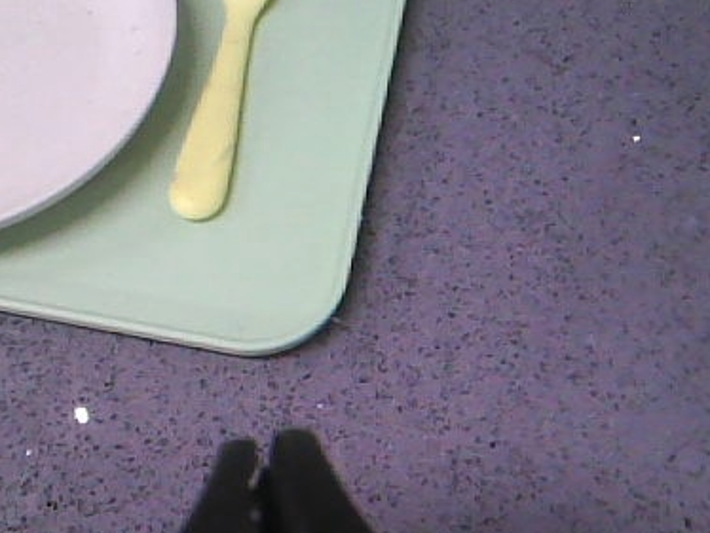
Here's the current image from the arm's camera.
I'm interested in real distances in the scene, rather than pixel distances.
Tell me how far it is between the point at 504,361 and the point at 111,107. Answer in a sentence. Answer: It comes to 18.3 centimeters.
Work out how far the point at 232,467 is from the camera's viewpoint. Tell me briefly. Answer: Roughly 10.4 centimeters.
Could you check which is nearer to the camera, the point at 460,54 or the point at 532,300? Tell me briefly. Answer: Going with the point at 532,300.
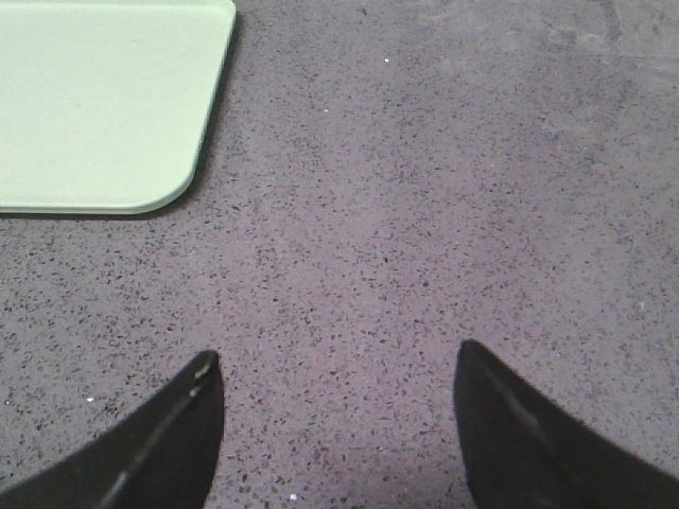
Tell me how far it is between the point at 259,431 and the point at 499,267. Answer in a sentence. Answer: It comes to 15.6 centimeters.
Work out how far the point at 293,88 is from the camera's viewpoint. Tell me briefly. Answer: Roughly 40.4 centimeters.
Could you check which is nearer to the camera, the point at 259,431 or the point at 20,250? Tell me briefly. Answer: Going with the point at 259,431.
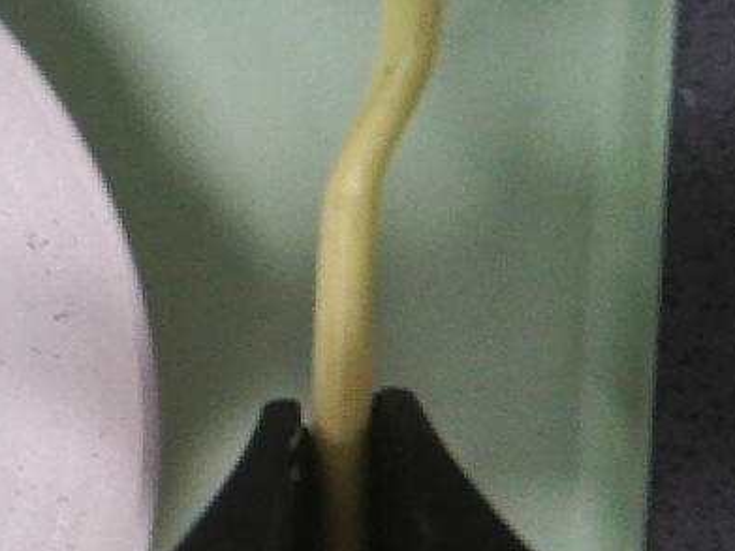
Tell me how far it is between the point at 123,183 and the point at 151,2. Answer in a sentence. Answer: It comes to 3.4 centimeters.
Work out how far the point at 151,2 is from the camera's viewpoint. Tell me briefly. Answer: Roughly 16.6 centimeters.
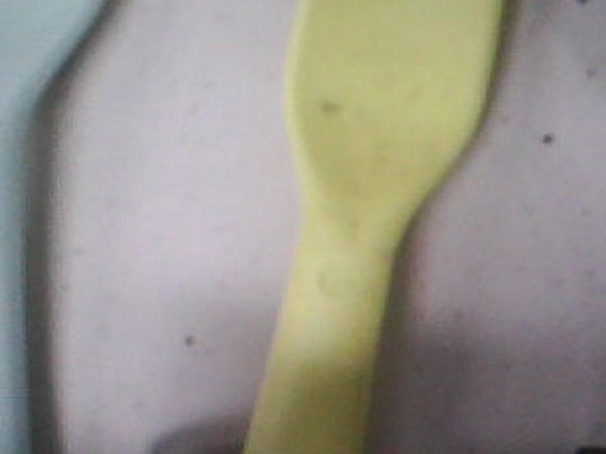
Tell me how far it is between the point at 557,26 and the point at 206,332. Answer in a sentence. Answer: It comes to 5.9 centimeters.
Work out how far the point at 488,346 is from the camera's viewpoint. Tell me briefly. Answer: Roughly 12.2 centimeters.
